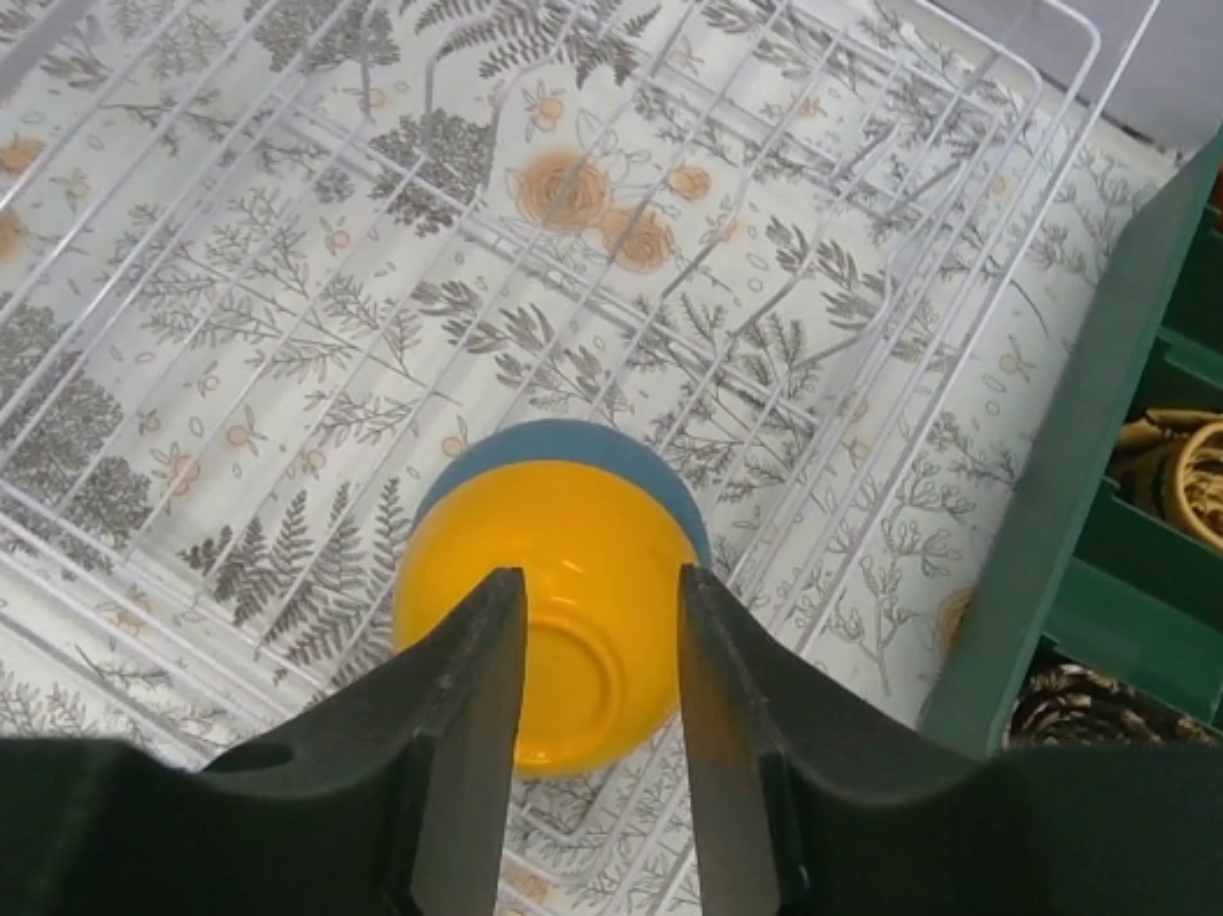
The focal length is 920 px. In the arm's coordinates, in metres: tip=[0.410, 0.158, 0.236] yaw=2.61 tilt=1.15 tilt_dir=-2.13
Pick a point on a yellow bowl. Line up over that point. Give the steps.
Yellow bowl: pixel (563, 612)
Where the gripper would land: (578, 651)
Offset right in the image ≈ -0.005 m
Offset up in the image ≈ 0.012 m
Image right, in the arm's axes = (cos(yaw), sin(yaw)) = (cos(2.61), sin(2.61)) = (-0.862, 0.507)
Image up, in the arm's axes = (-sin(yaw), cos(yaw)) = (-0.507, -0.862)
Move = offset right * image right + offset up * image up = -0.005 * (-0.862, 0.507) + 0.012 * (-0.507, -0.862) = (-0.002, -0.013) m
Goal = tip + move = (0.410, 0.158) + (-0.002, -0.013) = (0.408, 0.145) m
Distance to move = sqrt((-0.002)^2 + (-0.013)^2) = 0.013 m
Already lined up (within 0.02 m)? 0.013 < 0.02, so yes
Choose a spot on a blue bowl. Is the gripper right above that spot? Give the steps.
Blue bowl: pixel (563, 454)
Where the gripper would land: (578, 651)
Offset right in the image ≈ -0.005 m
Offset up in the image ≈ 0.069 m
Image right, in the arm's axes = (cos(yaw), sin(yaw)) = (cos(2.61), sin(2.61)) = (-0.862, 0.507)
Image up, in the arm's axes = (-sin(yaw), cos(yaw)) = (-0.507, -0.862)
Move = offset right * image right + offset up * image up = -0.005 * (-0.862, 0.507) + 0.069 * (-0.507, -0.862) = (-0.031, -0.062) m
Goal = tip + move = (0.410, 0.158) + (-0.031, -0.062) = (0.379, 0.096) m
Distance to move = sqrt((-0.031)^2 + (-0.062)^2) = 0.069 m
Lined up (within 0.02 m)? 0.069 >= 0.02, so no
